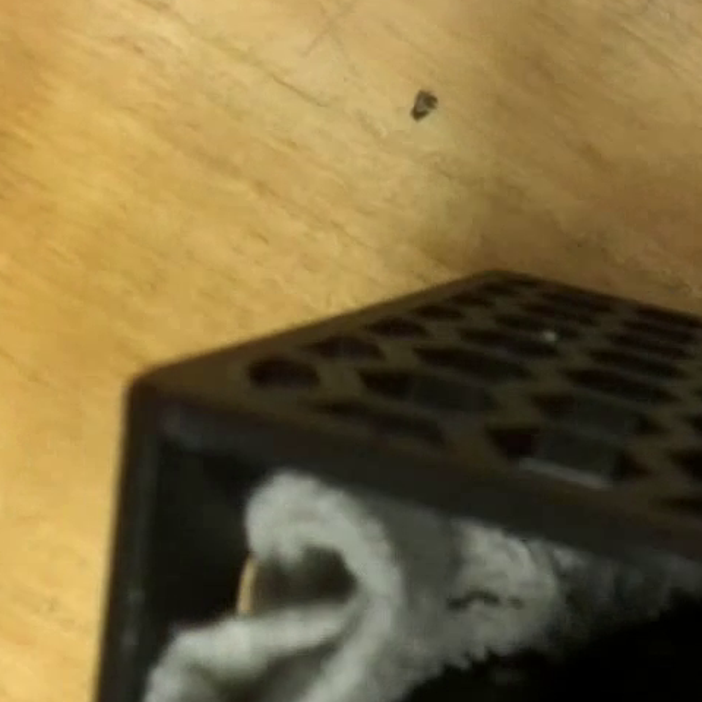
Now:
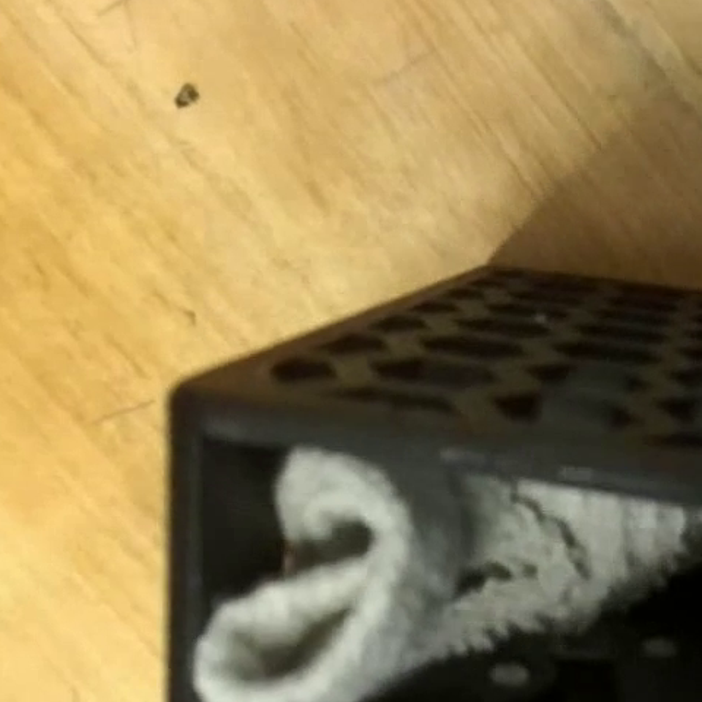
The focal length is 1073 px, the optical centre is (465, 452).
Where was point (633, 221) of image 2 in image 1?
out of view
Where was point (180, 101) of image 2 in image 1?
[418, 113]
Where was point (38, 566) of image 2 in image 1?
hidden
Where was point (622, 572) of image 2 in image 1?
moved
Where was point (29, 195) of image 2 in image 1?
[272, 272]
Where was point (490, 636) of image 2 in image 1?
moved
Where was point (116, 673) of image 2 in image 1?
out of view
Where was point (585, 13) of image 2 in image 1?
out of view
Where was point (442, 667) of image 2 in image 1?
on the gripper
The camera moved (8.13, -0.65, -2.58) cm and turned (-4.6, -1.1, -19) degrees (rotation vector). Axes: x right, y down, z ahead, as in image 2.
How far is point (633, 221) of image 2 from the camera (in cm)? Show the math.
Same point in image 1: out of view, so can't triangulate
Estimated depth ≈ 21.6 cm
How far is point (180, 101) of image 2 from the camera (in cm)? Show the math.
Same point in image 1: (418, 113)
Lens distortion: small
With the camera's turn undone = (418, 113) rotated by (4.6, 1.1, 19) degrees = (568, 24)
Shift in x = 568 − 180 = 388 px
Pixels from centre = 568 − 465 = 103 px
Depth = (focal length × move right − pixels from centre × move ahead) ÷ shift = (1073 × 8.13 − 103 × (-2.58)) ÷ 388 = (8723.49 − (-265.74)) ÷ 388 = 8989.23 ÷ 388 = 23.2 cm
